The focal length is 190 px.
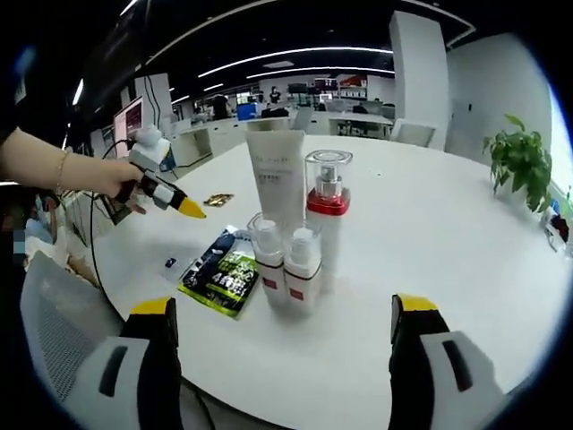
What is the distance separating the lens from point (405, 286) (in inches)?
8.36

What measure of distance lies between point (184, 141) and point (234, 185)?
137.85 inches

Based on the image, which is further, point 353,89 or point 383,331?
point 353,89

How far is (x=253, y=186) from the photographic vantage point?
1.703 feet

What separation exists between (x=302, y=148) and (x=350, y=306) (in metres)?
0.190

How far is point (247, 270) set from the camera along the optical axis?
0.880ft

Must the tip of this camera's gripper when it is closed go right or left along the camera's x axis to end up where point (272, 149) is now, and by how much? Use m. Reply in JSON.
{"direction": "left", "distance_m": 0.022}

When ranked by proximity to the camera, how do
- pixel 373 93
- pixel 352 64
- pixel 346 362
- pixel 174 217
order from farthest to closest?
pixel 373 93 → pixel 352 64 → pixel 174 217 → pixel 346 362

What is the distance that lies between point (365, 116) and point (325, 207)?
10.415 ft

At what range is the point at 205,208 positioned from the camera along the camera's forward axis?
448 millimetres

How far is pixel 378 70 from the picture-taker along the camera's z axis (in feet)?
12.992

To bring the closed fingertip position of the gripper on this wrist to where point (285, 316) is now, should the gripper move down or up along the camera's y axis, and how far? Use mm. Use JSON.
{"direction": "down", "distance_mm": 66}

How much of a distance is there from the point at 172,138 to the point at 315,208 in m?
3.972

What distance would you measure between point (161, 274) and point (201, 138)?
3975mm

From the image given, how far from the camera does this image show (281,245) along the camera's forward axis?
0.162 m

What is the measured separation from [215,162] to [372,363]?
34.14 inches

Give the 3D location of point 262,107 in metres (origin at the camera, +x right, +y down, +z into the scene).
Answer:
(-0.369, -1.873, 2.864)

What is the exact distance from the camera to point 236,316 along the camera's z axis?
0.684 ft

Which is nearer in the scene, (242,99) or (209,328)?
(209,328)

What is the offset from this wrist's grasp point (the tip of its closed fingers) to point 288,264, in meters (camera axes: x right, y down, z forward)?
(-0.007, -0.014, 0.030)

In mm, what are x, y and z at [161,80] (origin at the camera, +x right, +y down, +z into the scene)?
(-3070, -3402, 3056)

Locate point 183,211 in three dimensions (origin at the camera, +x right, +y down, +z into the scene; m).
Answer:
(-0.169, -0.007, 0.289)

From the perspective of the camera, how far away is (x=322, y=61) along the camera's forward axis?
418.2cm

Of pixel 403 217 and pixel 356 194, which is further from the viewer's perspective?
pixel 356 194

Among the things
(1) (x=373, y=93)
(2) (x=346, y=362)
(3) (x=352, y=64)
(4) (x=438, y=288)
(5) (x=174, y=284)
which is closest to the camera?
(2) (x=346, y=362)

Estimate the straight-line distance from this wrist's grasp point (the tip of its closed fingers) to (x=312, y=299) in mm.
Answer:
63

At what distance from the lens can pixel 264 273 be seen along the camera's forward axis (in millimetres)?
182
